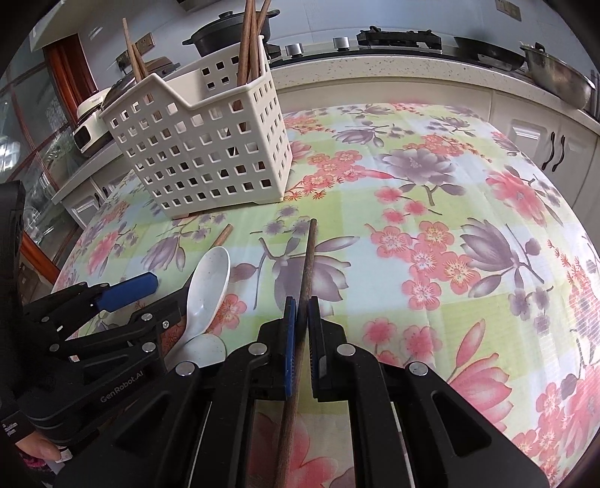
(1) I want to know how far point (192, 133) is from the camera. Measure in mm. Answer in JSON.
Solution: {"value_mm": 151}
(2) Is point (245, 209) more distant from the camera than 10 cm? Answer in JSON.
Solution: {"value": true}
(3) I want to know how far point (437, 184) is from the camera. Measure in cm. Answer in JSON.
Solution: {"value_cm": 18.2}
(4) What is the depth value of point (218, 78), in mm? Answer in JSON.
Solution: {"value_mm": 175}
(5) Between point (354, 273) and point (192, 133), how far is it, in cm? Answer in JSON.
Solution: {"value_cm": 15.9}
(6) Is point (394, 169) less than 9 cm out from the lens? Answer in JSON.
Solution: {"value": false}
